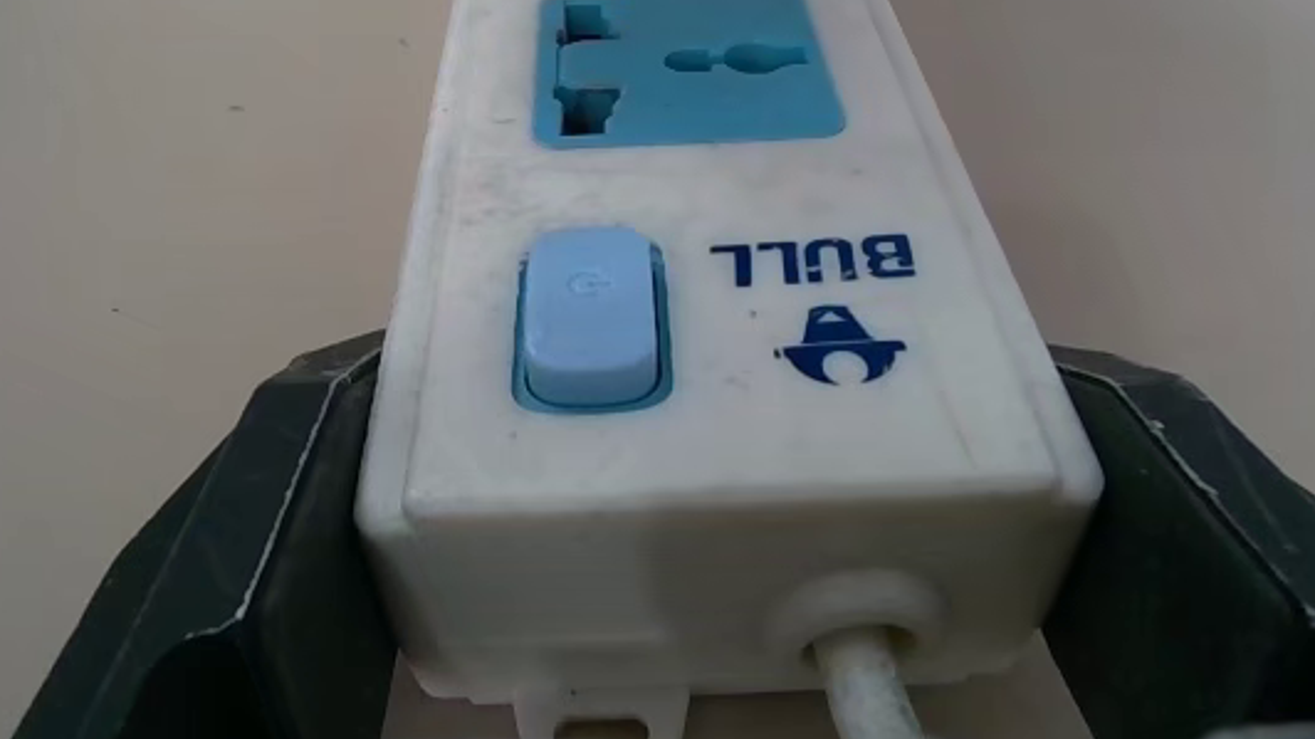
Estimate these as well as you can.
Ignore everything else; how wide is the light-blue switch at (589,297) (centimeters)? Round it.
1 cm
i need the depth for the light-blue switch at (589,297)
(1) 16 cm
(2) 35 cm
(3) 8 cm
(3) 8 cm
